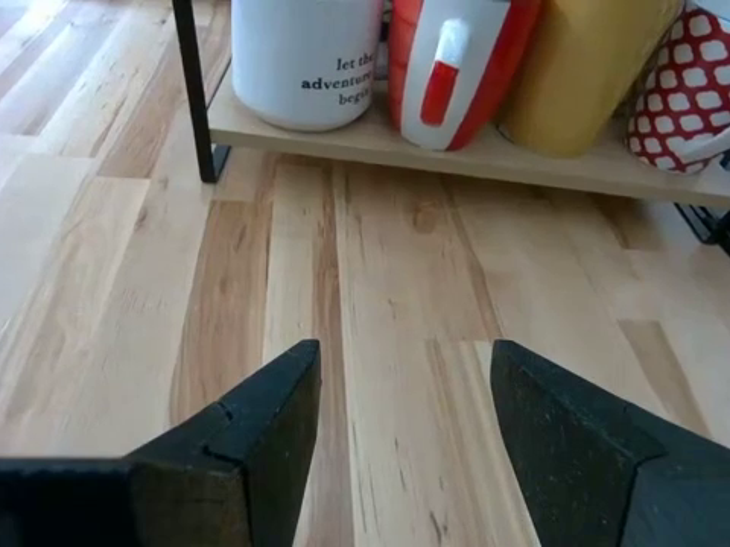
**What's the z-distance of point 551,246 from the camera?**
From where the picture was taken, point 551,246 is about 0.366m away.

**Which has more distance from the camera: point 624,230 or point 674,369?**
When point 674,369 and point 624,230 are compared by camera distance, the farther is point 624,230.

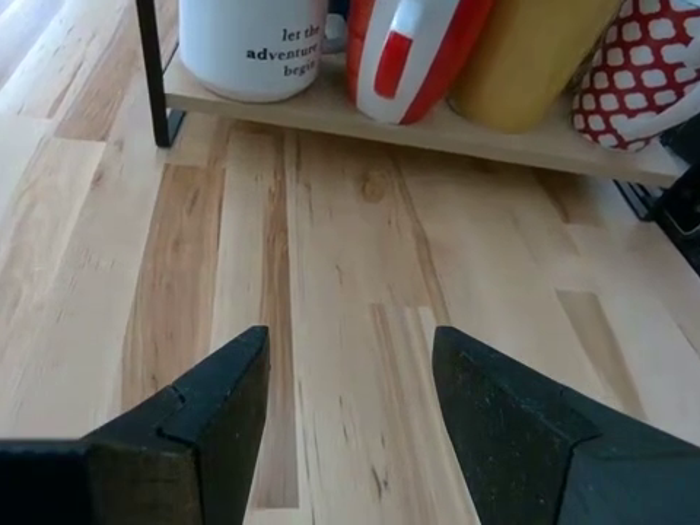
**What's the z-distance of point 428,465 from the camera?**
From where the picture was taken, point 428,465 is about 0.231m away.

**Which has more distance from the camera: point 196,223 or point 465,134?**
When point 465,134 and point 196,223 are compared by camera distance, the farther is point 465,134.

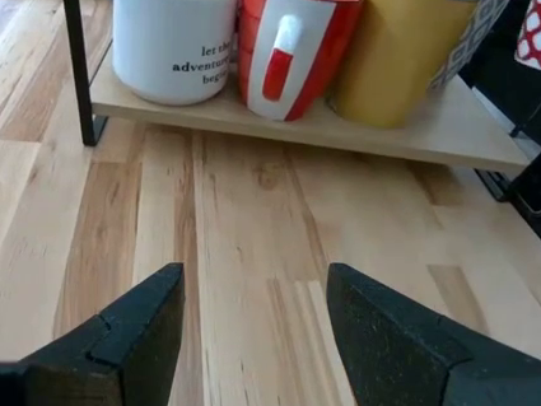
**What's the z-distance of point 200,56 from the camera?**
From where the picture was taken, point 200,56 is about 0.315m away.

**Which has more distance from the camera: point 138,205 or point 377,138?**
When point 377,138 and point 138,205 are compared by camera distance, the farther is point 377,138.

